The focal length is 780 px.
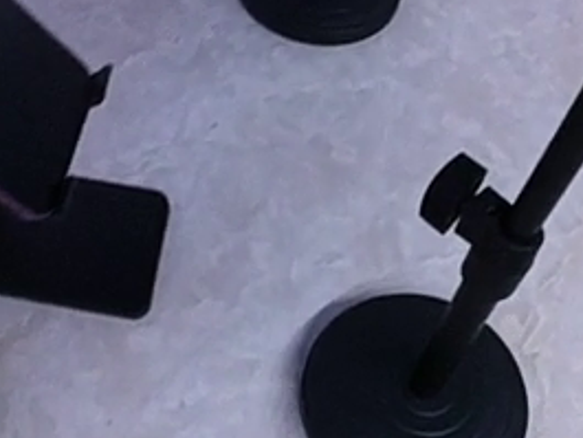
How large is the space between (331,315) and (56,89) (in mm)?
184

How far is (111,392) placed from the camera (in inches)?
14.47

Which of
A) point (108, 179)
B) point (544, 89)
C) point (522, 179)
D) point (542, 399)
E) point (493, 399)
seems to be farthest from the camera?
point (544, 89)

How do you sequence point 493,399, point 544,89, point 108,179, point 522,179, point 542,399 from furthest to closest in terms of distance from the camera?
point 544,89 > point 522,179 > point 108,179 > point 542,399 > point 493,399

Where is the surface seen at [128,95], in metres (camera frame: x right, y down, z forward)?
(-0.096, -0.071, 0.445)

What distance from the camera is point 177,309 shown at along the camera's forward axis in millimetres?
391

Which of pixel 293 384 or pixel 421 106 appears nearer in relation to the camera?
pixel 293 384

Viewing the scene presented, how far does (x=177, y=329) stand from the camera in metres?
0.387

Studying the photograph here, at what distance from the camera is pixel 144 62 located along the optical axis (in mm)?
458

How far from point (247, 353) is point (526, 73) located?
264 mm

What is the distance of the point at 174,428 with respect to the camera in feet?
1.194

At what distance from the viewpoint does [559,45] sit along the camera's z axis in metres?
0.510

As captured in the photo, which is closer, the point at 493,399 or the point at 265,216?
the point at 493,399

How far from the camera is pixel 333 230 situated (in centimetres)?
42.2

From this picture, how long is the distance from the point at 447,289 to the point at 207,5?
9.17 inches

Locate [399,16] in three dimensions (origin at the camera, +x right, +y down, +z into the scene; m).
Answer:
(0.069, -0.134, 0.501)

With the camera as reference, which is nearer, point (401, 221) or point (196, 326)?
point (196, 326)

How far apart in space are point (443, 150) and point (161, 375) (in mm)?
210

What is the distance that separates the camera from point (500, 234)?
24.2 cm

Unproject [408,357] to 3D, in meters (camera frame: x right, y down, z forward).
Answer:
(0.056, 0.067, 0.369)

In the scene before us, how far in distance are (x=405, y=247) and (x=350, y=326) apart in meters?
0.067

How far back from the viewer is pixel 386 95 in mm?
469

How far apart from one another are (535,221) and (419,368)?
131 mm
